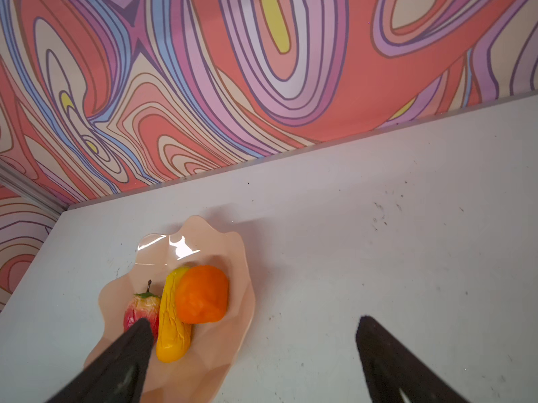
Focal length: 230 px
Closer to the gripper's fingertips: the yellow gourd-shaped fruit at x=173, y=342 or the small orange at x=202, y=290?
A: the small orange
B: the yellow gourd-shaped fruit
A
Could you check whether the red-yellow strawberry-shaped fruit at x=144, y=307 is right or left of the gripper in this image?
A: right
B: left
B
Hey, in this wrist-cam shot, is the fruit bowl at x=188, y=379 down or up from the small orange at x=202, y=290?
A: up
B: down
B
Image-space vertical direction needed to move the fruit bowl at x=188, y=379 onto the red-yellow strawberry-shaped fruit at x=144, y=307: up or down?
A: up
B: down
A
Which horizontal way, in image terms, does the fruit bowl at x=188, y=379 need to be moved to align with the gripper?
A: right
B: left
A
